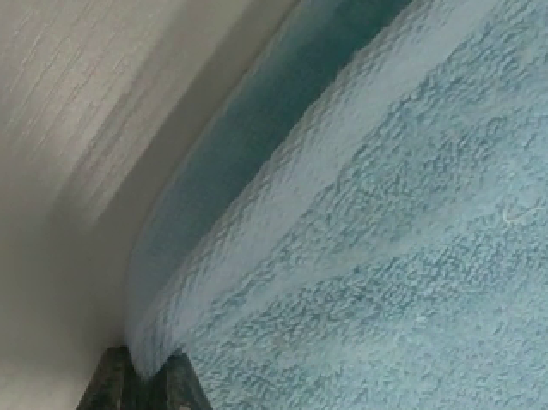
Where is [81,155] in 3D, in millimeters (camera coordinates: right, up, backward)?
(-33, 8, -124)

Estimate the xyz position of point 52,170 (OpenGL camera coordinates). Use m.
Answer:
(-0.038, 0.006, -0.123)

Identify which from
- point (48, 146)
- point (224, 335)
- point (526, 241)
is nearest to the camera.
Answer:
point (48, 146)

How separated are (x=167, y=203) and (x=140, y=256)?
0.011 metres

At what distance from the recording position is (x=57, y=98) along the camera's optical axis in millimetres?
118

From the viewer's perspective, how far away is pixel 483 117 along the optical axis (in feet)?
0.518

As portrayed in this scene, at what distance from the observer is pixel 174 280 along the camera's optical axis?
0.447 ft

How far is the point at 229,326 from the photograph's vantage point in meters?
0.151

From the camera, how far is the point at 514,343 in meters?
0.190

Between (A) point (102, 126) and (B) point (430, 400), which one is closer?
(A) point (102, 126)

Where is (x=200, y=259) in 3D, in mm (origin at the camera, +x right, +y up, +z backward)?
(-14, -10, -137)

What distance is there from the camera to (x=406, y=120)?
0.493 ft

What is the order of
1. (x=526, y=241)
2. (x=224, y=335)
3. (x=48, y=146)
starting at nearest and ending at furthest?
(x=48, y=146), (x=224, y=335), (x=526, y=241)

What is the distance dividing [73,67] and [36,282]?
0.039 meters

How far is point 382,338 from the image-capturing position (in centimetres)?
17.0

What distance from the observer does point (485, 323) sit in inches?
7.20

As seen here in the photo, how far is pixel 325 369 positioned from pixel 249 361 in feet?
0.064

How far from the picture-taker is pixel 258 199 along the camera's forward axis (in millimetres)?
140

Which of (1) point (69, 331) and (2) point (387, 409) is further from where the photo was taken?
(2) point (387, 409)

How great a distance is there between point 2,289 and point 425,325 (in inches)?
3.77

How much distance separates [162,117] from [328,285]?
0.053 meters

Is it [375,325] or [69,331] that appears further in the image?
[375,325]

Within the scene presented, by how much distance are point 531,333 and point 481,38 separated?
0.260 feet
